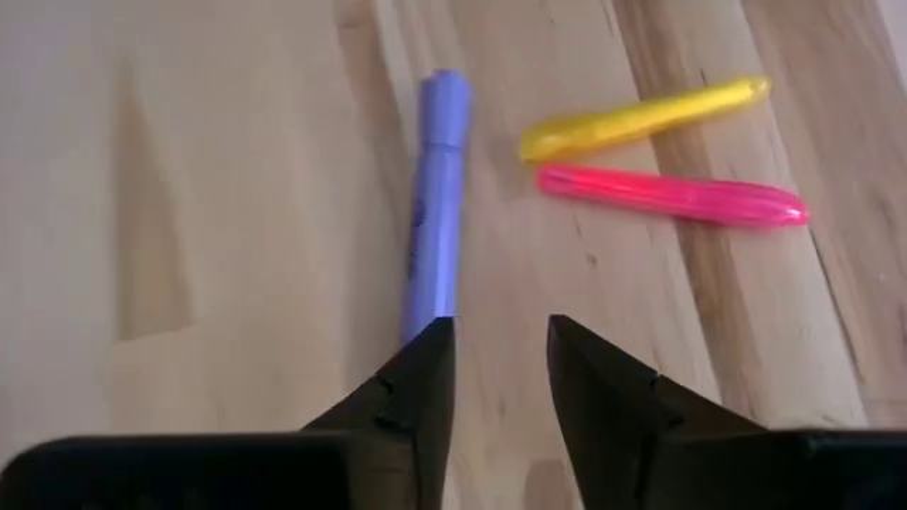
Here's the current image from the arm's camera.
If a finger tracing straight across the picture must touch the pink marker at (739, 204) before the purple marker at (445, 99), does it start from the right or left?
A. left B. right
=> B.
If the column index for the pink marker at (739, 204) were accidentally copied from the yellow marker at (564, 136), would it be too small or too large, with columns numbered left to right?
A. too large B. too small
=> B.
